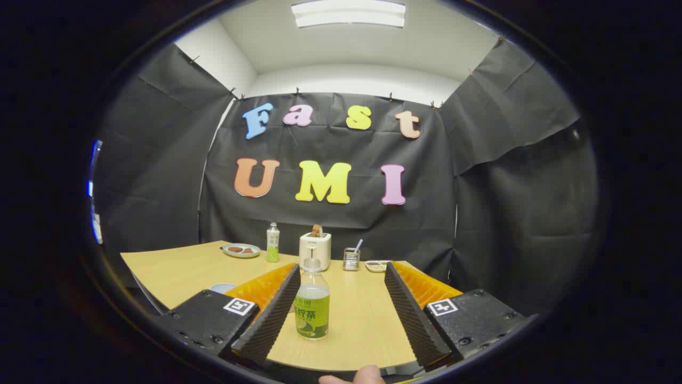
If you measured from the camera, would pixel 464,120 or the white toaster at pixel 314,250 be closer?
The white toaster at pixel 314,250.

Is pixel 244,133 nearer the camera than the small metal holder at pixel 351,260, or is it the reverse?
The small metal holder at pixel 351,260.

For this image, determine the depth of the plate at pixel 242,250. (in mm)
Approx. 707 mm.

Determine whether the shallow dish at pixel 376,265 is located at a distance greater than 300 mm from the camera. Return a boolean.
True

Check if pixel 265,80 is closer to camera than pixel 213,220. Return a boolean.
False

